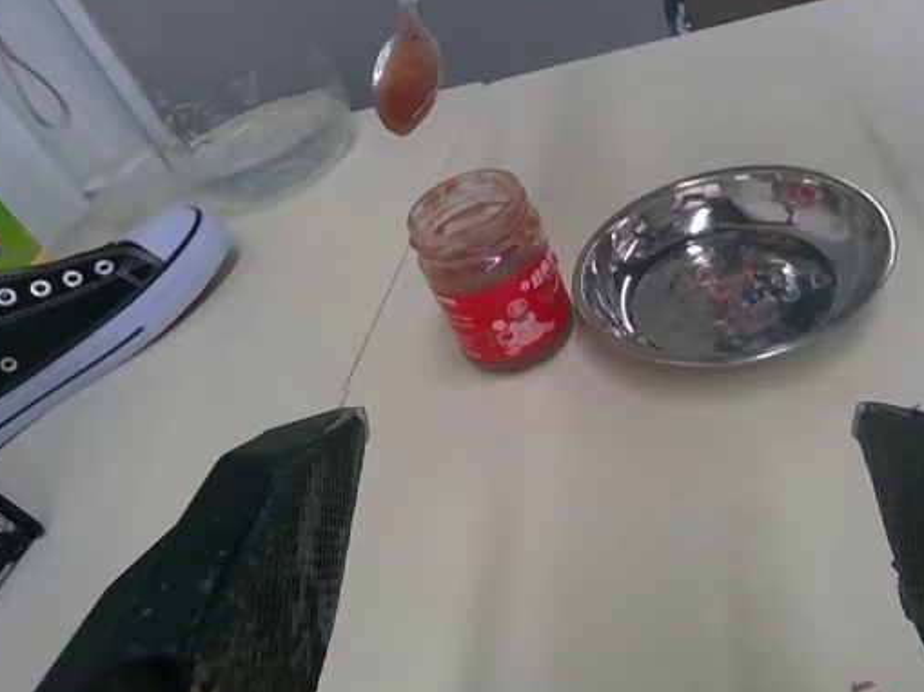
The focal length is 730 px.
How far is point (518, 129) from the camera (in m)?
0.550
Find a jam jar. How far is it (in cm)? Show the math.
Location: (491, 269)
Edges: (452, 177), (530, 364)
Size in the image = sqrt((530 - 452)^2 + (364 - 177)^2) = 203 px
Physical size ≈ 9.1 cm
Distance = focal length * physical size / size in the image = 730 * 9.1 / 203 = 32.7 cm
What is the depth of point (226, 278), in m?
0.515
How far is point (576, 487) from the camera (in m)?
0.285
